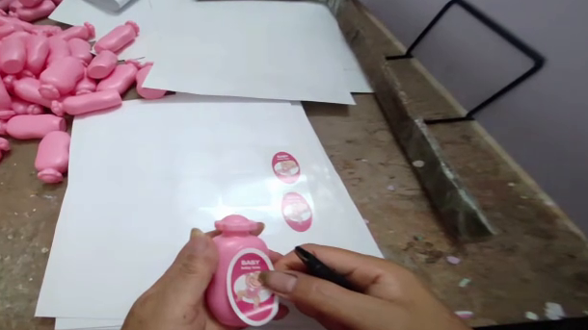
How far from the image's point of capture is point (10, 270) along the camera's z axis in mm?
197

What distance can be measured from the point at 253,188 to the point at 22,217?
245 mm

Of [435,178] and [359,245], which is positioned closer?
[359,245]

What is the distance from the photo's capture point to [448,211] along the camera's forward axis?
0.339 m

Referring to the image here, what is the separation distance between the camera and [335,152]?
14.81 inches

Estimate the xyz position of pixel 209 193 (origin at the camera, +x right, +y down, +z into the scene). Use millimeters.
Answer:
(-74, 35, 279)

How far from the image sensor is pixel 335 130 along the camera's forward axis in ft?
1.306

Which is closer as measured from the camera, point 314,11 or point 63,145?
point 63,145

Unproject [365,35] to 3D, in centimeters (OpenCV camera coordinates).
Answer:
(7.5, -21.1, 47.0)

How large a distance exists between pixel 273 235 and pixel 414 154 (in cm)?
19.1

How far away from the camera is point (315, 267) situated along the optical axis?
0.568 ft

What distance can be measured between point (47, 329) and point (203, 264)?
184mm

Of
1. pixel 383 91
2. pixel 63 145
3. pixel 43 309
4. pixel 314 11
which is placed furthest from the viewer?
pixel 314 11

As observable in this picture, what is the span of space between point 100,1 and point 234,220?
1.896 ft

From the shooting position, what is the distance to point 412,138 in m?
0.383

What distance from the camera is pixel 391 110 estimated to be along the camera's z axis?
41.6 centimetres

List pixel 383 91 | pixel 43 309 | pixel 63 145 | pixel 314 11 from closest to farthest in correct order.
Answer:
pixel 43 309
pixel 63 145
pixel 383 91
pixel 314 11

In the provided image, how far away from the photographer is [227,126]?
0.341 meters

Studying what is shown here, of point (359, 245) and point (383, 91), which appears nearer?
point (359, 245)

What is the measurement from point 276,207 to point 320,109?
7.59 inches

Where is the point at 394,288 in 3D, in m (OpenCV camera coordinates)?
(0.047, 0.084, 0.180)

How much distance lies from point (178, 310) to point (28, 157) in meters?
0.309

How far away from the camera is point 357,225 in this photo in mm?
314
